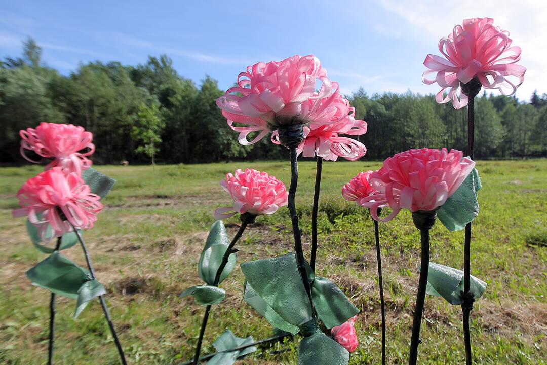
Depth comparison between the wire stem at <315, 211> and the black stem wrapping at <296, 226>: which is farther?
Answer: the wire stem
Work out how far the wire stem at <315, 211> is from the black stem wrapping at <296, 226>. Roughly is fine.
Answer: approx. 13 cm
